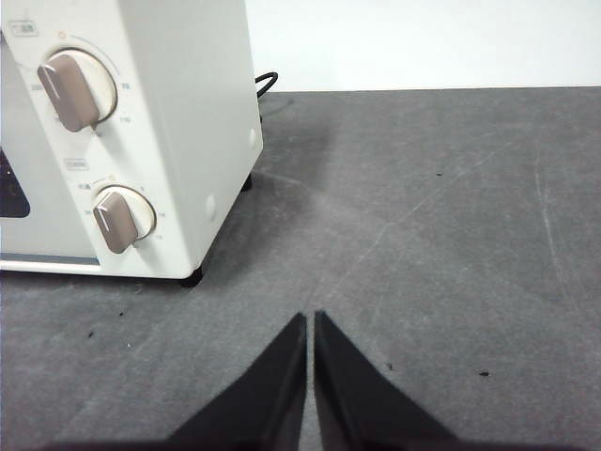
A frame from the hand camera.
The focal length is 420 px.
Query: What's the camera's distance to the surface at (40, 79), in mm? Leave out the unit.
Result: 194
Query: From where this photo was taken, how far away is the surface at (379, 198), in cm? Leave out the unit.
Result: 40.9
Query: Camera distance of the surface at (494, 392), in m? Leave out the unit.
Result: 0.232
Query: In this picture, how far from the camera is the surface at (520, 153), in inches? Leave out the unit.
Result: 18.7
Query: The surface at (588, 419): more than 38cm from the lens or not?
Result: no
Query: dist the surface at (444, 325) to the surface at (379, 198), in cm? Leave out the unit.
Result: 16.4
